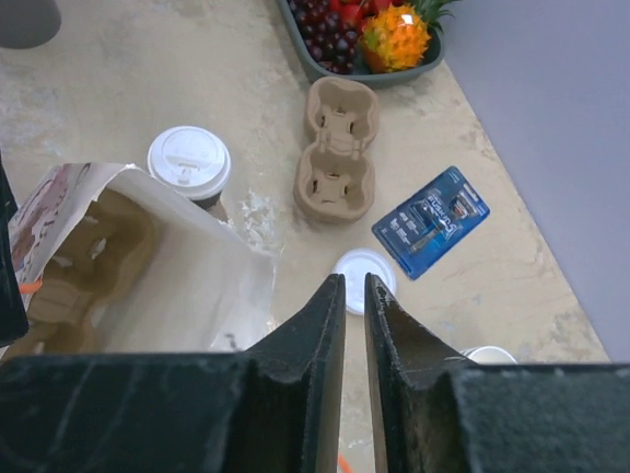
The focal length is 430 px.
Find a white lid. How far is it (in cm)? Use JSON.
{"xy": [188, 158], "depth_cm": 47.5}
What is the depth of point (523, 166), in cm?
73.2
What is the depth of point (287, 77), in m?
0.69
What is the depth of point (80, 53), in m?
0.59
